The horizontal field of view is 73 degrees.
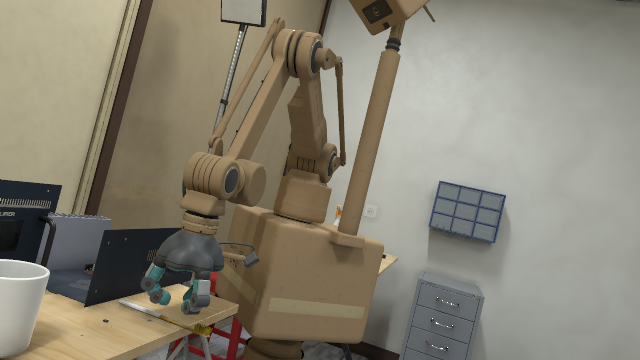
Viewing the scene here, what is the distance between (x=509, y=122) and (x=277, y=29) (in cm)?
225.0

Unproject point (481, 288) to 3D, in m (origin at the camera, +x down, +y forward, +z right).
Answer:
(0.689, 2.730, 1.026)

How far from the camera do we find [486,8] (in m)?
2.886

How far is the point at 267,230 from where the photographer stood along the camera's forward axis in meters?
1.071

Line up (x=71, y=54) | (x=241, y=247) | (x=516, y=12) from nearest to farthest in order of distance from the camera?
(x=241, y=247) → (x=71, y=54) → (x=516, y=12)

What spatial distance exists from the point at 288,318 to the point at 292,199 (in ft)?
1.020

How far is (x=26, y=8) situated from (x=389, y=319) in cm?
252.6

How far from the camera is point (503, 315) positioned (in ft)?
8.797

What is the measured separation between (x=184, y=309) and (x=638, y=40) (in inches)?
121.67

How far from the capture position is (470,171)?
2.815 metres

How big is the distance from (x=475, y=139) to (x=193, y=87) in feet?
5.967

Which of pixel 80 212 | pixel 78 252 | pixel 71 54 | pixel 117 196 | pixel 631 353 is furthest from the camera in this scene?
pixel 631 353

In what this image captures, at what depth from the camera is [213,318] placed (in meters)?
0.816

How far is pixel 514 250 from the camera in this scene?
270.0cm

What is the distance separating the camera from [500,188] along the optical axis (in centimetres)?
275.6

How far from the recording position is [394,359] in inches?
111.09

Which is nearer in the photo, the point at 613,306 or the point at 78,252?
the point at 78,252

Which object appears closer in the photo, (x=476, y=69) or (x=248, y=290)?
(x=248, y=290)

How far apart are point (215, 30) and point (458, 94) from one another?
1.658 meters

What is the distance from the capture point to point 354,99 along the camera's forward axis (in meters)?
3.073

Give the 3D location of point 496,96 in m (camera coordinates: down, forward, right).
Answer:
(-0.547, 2.816, 1.156)

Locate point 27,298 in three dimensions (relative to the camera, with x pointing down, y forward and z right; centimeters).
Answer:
(13.8, 50.1, -34.1)
